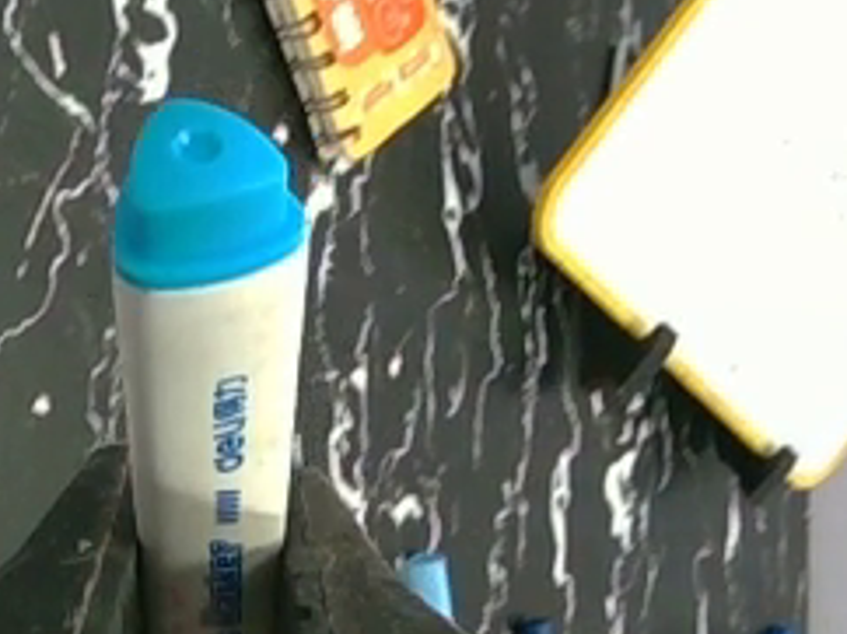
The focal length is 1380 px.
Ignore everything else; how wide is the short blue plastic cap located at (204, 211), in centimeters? 1.2 cm
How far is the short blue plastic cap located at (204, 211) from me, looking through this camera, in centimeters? 9.4 cm
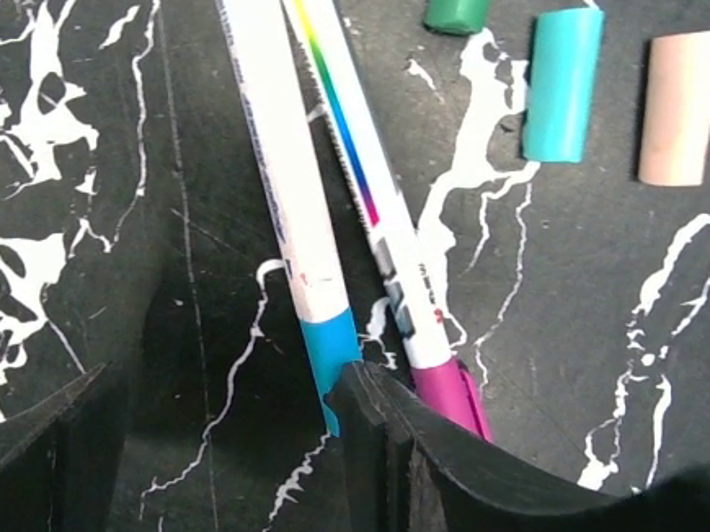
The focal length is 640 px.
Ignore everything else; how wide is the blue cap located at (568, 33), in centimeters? 1.3 cm
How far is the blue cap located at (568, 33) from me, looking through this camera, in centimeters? 12.8 cm
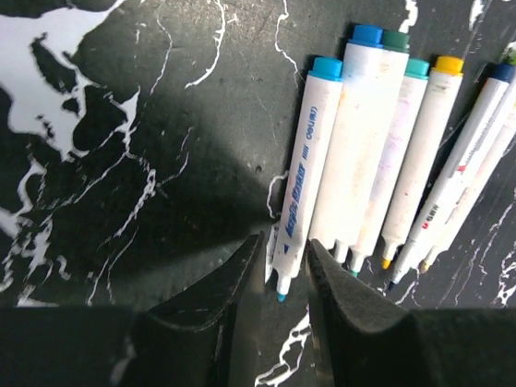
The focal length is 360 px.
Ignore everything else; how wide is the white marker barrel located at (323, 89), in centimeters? 1.3 cm
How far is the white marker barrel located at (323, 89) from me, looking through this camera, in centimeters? 12.9 cm
